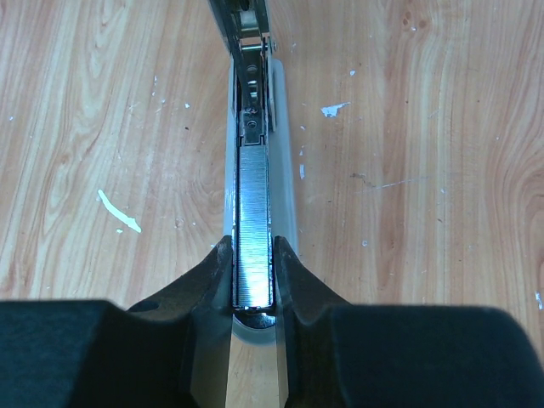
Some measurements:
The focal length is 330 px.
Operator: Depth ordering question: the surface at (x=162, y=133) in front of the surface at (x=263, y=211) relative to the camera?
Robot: no
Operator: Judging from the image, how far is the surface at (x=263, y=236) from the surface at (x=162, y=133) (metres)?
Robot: 0.102
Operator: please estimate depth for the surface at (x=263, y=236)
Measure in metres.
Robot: 0.131
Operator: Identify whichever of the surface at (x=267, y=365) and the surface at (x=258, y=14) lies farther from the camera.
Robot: surface at (x=267, y=365)
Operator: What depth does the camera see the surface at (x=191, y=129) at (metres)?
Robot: 0.194
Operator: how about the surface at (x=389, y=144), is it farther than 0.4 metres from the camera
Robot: no
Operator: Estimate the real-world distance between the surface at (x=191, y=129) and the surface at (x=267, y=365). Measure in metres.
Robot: 0.139
